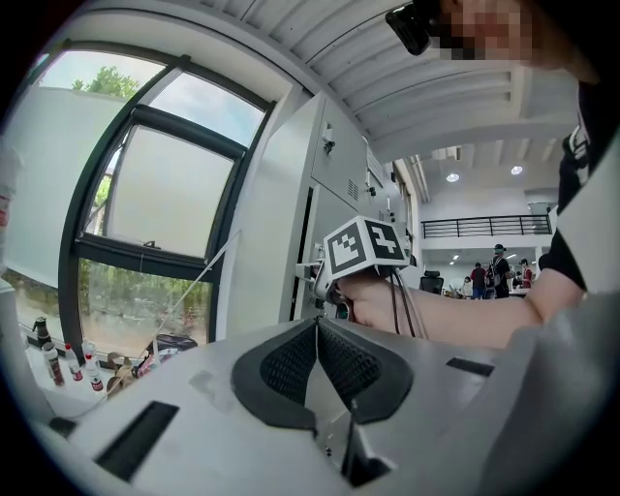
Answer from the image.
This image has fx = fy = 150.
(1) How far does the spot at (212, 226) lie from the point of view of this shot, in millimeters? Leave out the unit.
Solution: 847
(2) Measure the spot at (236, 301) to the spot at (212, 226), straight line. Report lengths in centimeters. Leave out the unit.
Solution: 61.1
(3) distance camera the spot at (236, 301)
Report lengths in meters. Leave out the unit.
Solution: 0.500
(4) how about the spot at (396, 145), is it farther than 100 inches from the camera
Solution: No
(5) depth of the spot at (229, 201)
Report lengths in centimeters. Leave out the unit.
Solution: 82.8
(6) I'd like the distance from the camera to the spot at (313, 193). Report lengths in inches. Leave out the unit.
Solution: 14.6
